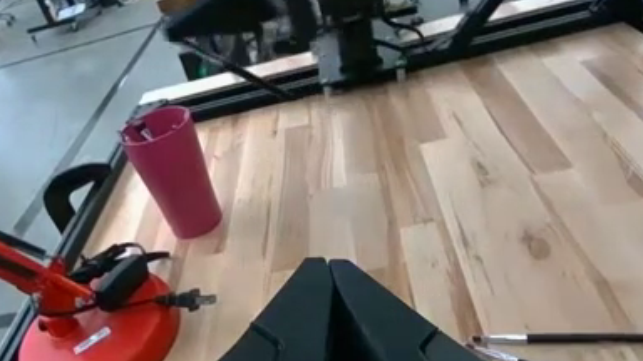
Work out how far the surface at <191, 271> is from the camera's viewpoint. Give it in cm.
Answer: approx. 54.4 centimetres
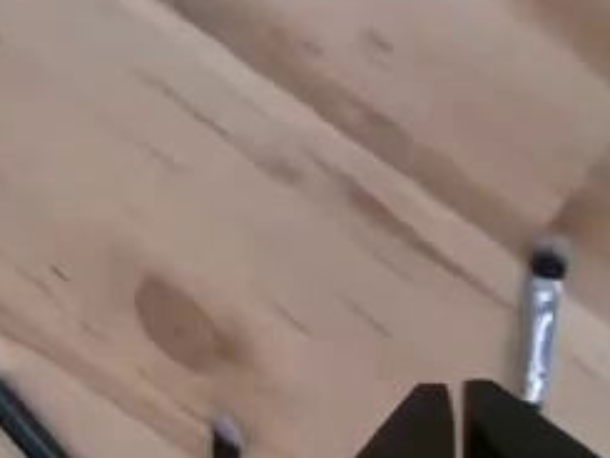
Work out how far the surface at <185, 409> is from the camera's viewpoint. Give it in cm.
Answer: approx. 21.4 centimetres
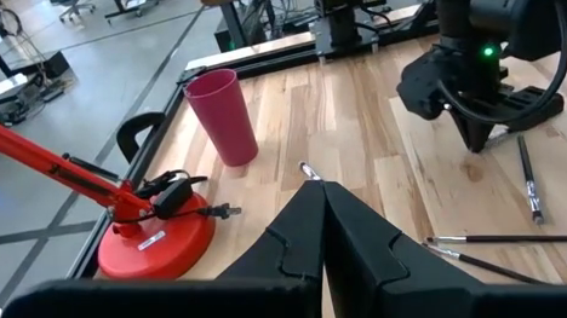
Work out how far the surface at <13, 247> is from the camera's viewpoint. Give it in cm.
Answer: approx. 204.5 centimetres
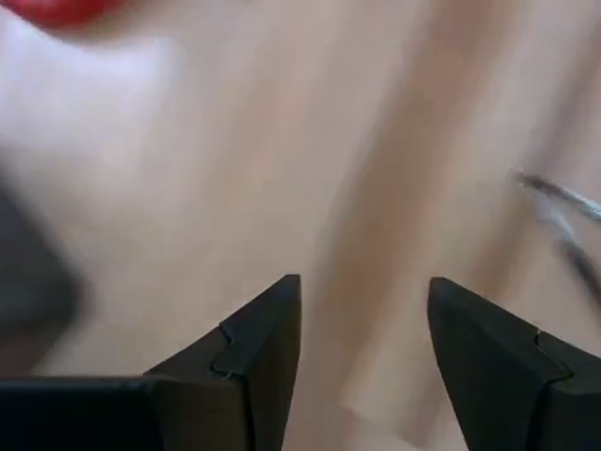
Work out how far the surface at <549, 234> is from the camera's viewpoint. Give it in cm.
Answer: approx. 17.6 centimetres
